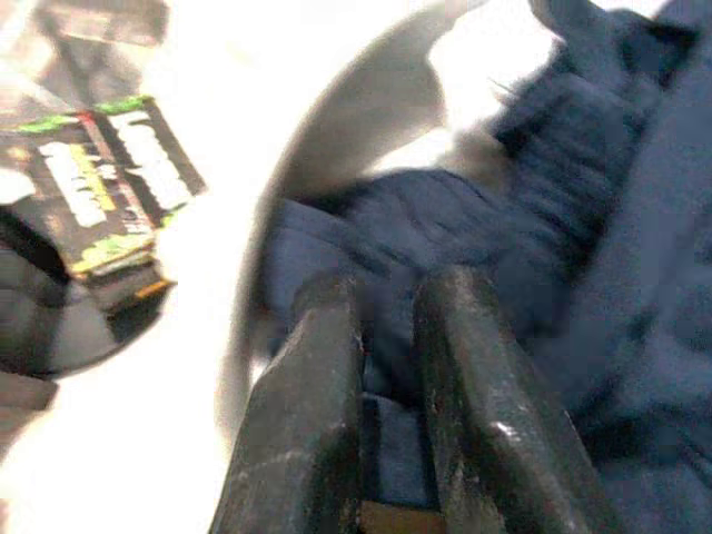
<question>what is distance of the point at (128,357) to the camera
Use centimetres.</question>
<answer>Roughly 68.4 centimetres</answer>
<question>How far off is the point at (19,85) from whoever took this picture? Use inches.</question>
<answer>Roughly 26.1 inches</answer>
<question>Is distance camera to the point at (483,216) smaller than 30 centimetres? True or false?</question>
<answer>True</answer>
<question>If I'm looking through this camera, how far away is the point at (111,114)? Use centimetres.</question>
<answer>Roughly 65.0 centimetres</answer>
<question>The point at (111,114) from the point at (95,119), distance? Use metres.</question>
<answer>Roughly 0.024 metres</answer>
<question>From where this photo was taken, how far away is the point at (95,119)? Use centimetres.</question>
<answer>Roughly 64.0 centimetres</answer>
